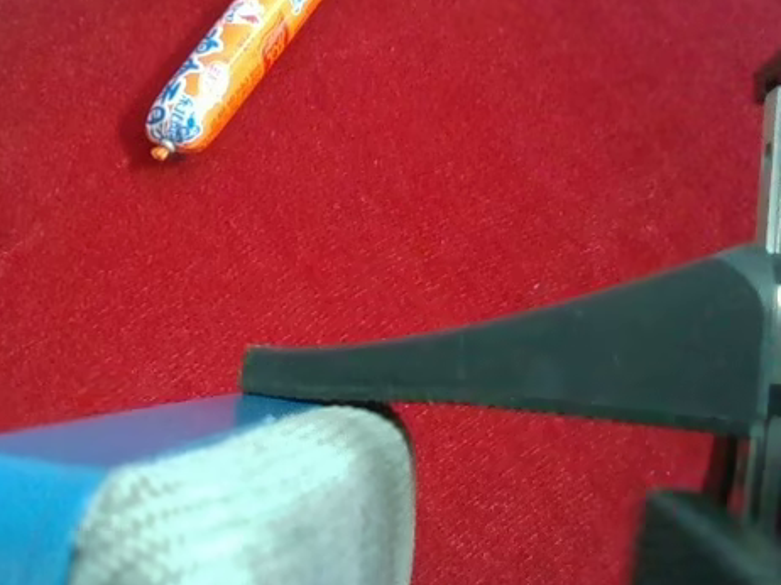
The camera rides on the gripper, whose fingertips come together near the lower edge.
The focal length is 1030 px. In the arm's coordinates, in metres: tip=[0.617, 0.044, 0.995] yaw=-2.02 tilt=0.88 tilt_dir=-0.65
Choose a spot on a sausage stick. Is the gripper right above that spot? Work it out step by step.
Sausage stick: at (251, 31)
Where the gripper would land: below the picture
Error right in the picture ≈ 0.052 m
Error up in the picture ≈ 0.266 m
Picture right, in the arm's axes = (cos(yaw), sin(yaw)) = (cos(-2.02), sin(-2.02)) = (-0.434, -0.901)
Picture up, in the arm's axes = (-sin(yaw), cos(yaw)) = (0.901, -0.434)
Move = error right × picture right + error up × picture up = 0.052 × (-0.434, -0.901) + 0.266 × (0.901, -0.434) = (0.217, -0.162) m
Target = tip + move = (0.617, 0.044) + (0.217, -0.162) = (0.834, -0.118) m
Distance to move = √(0.217² + (-0.162)²) = 0.271 m
Lined up (within 0.02 m)? 0.271 ≥ 0.02, so no
